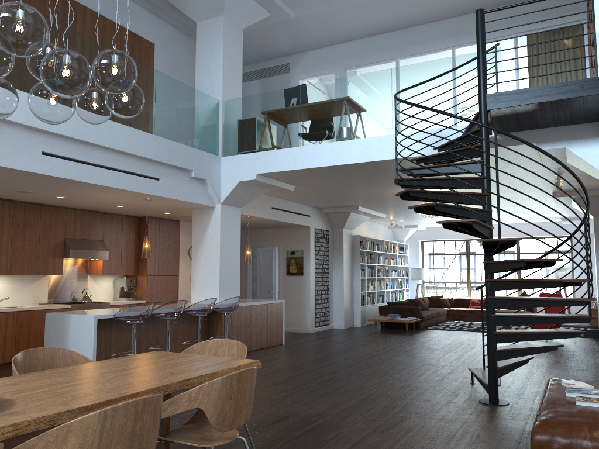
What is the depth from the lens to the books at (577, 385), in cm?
413.5
